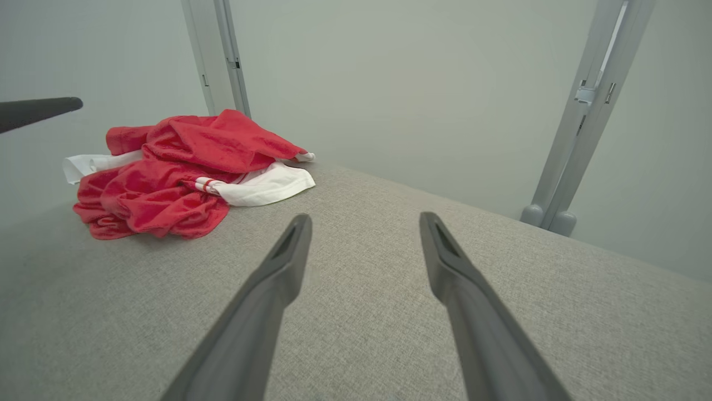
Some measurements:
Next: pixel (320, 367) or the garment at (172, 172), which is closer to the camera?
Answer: pixel (320, 367)
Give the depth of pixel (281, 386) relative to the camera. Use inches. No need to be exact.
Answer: 6
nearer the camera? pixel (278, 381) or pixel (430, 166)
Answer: pixel (278, 381)
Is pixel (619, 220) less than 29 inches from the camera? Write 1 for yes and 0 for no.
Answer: 1
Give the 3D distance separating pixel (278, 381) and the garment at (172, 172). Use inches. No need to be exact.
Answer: 10
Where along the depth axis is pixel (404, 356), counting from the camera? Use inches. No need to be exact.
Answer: 7
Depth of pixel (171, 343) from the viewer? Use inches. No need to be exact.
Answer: 7
